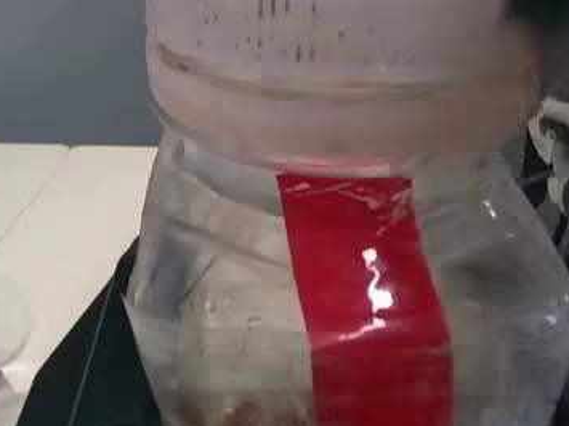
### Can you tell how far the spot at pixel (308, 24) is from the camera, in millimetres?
54 millimetres, roughly.

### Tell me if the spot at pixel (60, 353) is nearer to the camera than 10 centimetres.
Yes

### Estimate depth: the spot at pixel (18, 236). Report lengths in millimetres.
It's 493 millimetres away.

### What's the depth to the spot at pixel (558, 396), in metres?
That's 0.063 metres.

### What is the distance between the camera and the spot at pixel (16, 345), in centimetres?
The depth is 38.1 centimetres.

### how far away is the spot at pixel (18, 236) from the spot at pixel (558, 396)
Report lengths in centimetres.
Roughly 49.1 centimetres.

